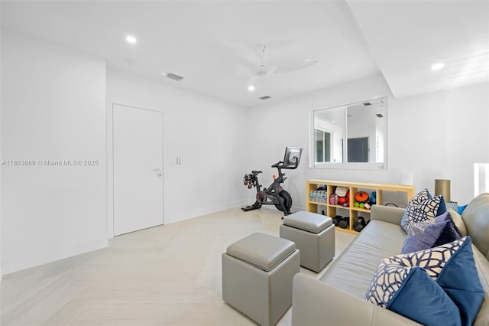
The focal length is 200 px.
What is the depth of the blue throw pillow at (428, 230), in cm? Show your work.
Opposite edges: (401, 252), (459, 229)
Actual size ≈ 37.8 cm
Apparent size = √((459 - 401)² + (252 - 229)²) = 62 px
Distance = focal length × actual size / apparent size = 200 × 37.8 / 62 = 121.9 cm
